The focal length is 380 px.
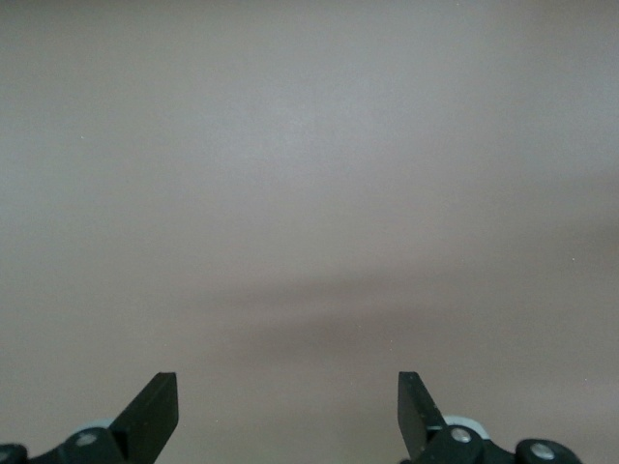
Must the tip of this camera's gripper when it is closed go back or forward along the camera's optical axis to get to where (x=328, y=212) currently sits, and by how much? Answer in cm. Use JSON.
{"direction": "forward", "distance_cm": 45.7}

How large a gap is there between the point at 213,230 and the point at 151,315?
0.609 ft

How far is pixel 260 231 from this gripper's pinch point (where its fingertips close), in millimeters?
473

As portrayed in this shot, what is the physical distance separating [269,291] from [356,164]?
257 millimetres

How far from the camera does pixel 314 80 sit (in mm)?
596

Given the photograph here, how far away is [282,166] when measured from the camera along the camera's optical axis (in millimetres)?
613

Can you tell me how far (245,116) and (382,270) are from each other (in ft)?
1.11

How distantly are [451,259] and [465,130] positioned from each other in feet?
0.70

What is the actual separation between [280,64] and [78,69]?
1.057 feet

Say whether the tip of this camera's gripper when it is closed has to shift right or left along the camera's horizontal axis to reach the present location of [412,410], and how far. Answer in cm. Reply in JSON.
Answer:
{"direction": "right", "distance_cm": 4.5}

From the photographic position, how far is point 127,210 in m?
0.62

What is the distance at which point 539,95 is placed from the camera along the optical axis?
1.963 feet

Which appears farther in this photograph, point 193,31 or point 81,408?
point 81,408

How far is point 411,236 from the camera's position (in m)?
0.63

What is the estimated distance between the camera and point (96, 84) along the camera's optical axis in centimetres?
59.7

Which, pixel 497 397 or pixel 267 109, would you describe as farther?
pixel 497 397

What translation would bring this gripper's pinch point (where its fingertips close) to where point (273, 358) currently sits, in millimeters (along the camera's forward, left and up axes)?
(488, 58, -150)

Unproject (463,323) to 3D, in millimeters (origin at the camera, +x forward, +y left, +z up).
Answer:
(644, -261, -150)

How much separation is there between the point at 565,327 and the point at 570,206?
21.0cm

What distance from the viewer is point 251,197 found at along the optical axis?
61.9cm

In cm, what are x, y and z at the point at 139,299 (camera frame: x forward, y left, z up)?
(64.0, 29.6, -10.8)

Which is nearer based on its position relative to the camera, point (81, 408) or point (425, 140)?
point (425, 140)

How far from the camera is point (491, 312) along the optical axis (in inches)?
25.28

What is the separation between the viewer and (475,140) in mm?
607

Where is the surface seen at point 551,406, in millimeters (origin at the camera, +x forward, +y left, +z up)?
(663, -427, -304)
